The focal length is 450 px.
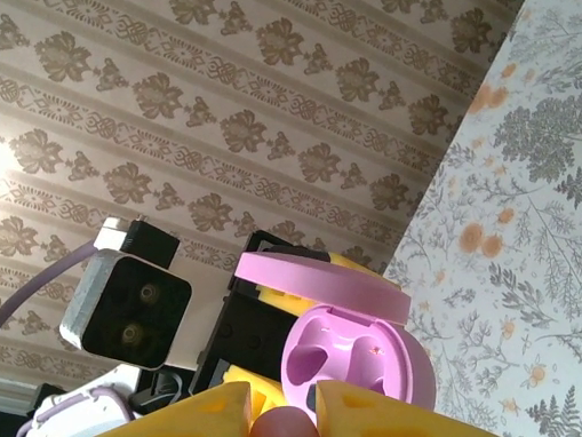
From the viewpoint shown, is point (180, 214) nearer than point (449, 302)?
No

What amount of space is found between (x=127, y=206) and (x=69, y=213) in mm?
89

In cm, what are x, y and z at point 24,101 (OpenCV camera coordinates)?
(-37.8, -16.6, 62.2)

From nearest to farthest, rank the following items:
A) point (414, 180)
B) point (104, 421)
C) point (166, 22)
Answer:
point (104, 421)
point (166, 22)
point (414, 180)

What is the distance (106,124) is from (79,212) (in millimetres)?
145

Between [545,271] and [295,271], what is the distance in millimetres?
435

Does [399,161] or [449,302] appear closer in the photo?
[449,302]

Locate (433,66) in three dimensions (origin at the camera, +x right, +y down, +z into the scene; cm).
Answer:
(22.9, -24.2, 72.5)

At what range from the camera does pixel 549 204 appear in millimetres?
486

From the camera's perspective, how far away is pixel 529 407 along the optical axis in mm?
423

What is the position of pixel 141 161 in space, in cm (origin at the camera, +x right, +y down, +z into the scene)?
(-23.0, -8.7, 68.1)

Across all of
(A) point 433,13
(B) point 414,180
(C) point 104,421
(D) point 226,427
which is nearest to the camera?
(D) point 226,427

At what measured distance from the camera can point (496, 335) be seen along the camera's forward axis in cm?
48.8

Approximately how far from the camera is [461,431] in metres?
0.067

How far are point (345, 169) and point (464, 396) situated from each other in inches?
15.43

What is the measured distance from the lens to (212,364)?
0.204 metres

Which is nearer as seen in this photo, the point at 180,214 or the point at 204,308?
the point at 204,308

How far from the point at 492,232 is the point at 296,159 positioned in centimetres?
31.8

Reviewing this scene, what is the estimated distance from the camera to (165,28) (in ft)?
2.067

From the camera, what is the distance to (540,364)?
0.431 meters

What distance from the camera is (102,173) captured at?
674mm

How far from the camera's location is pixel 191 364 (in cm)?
21.6

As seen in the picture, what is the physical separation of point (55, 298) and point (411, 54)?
2.291 ft
